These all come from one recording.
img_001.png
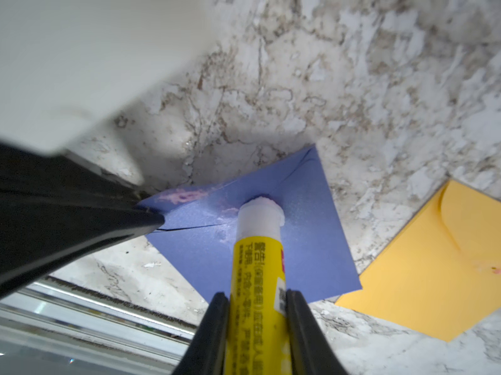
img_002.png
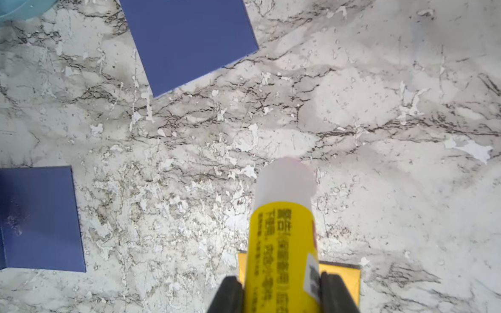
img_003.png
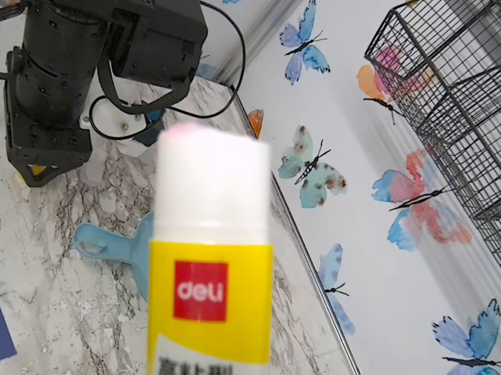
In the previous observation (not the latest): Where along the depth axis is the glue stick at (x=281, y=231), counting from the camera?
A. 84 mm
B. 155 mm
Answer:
A.
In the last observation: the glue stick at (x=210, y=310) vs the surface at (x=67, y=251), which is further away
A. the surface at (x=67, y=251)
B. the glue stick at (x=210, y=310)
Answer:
A.
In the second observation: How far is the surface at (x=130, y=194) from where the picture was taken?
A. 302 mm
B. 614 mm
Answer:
A.
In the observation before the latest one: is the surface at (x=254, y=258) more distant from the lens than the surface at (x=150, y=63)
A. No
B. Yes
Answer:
A.
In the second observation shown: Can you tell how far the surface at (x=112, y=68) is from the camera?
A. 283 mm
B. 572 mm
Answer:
A.
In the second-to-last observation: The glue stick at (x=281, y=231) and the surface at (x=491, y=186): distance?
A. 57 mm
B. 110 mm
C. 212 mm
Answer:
C.
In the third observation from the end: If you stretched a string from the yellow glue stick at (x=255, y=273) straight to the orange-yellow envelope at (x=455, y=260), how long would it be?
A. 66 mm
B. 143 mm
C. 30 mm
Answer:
B.
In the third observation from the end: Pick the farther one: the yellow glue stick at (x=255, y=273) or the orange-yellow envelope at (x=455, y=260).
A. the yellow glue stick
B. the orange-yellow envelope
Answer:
B.
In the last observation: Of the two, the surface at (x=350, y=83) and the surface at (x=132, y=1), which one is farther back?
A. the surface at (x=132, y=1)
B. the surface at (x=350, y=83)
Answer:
B.
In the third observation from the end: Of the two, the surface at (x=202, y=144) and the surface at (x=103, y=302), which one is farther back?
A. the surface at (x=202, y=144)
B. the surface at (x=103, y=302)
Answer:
B.
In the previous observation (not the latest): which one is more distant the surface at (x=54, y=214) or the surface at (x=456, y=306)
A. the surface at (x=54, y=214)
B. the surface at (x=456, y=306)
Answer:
A.
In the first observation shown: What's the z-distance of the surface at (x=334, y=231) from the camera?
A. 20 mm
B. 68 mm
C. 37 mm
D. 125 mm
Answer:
D.
